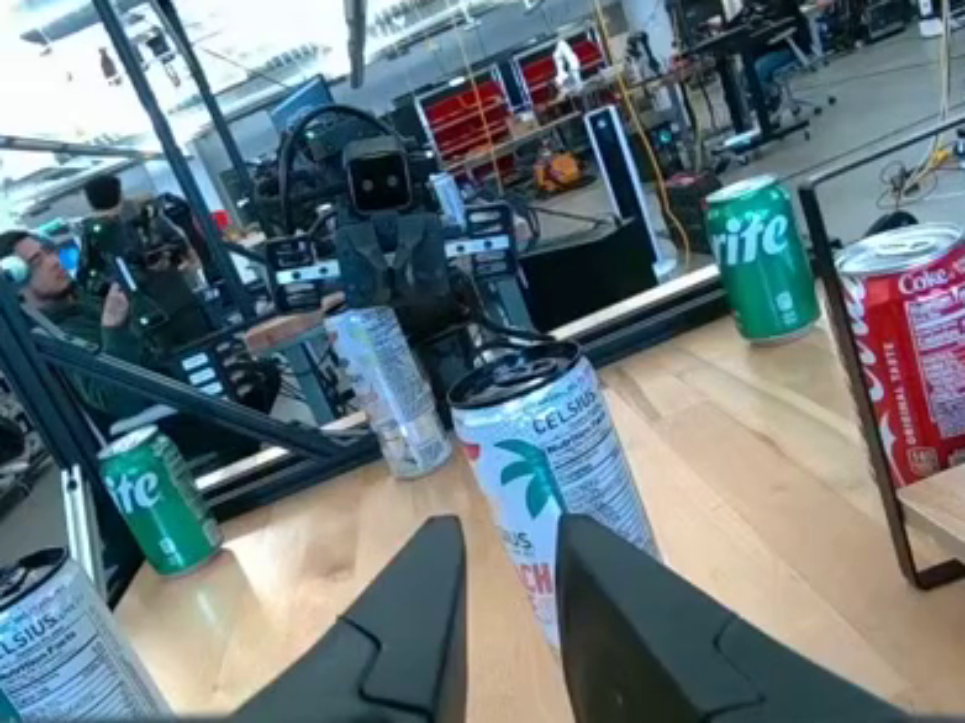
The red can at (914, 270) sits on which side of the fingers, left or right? Easy: right.
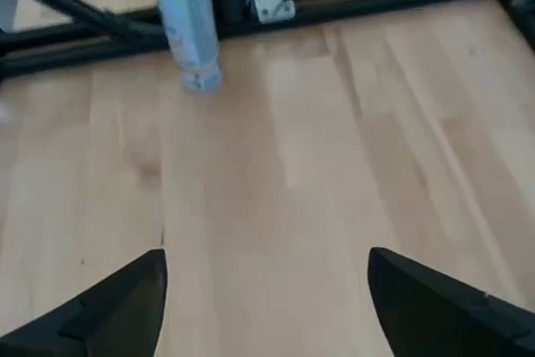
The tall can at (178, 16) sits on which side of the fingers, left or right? Easy: left.
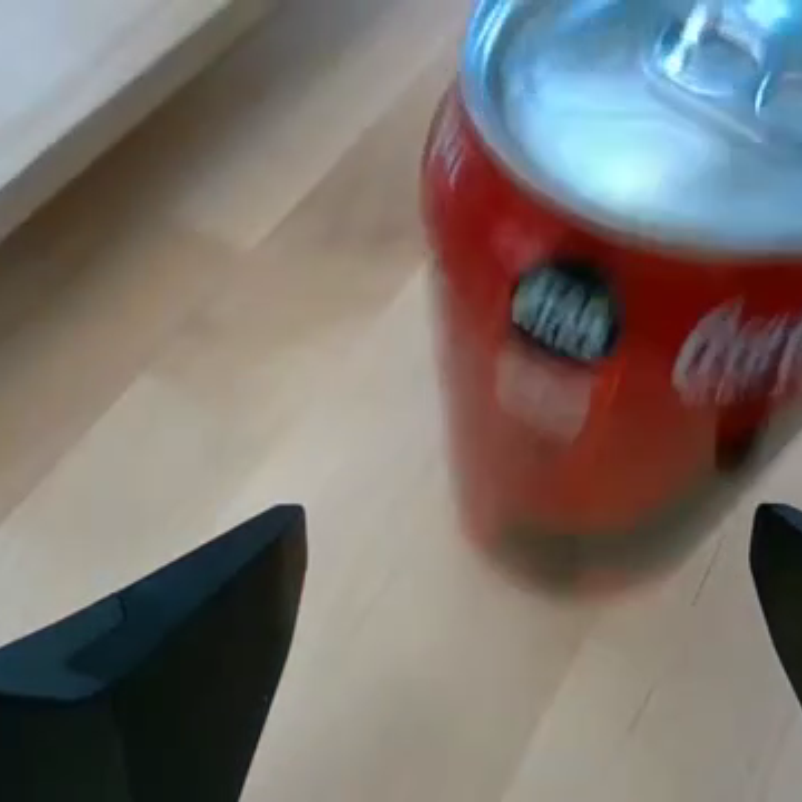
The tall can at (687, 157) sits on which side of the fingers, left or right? Easy: right.
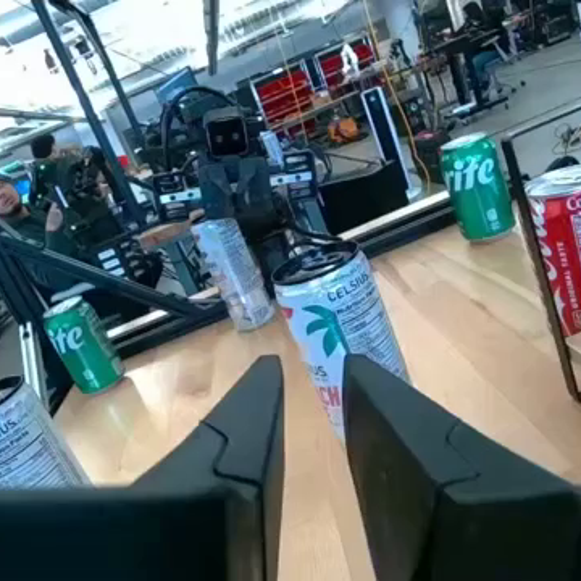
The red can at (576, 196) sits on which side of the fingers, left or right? Easy: right.
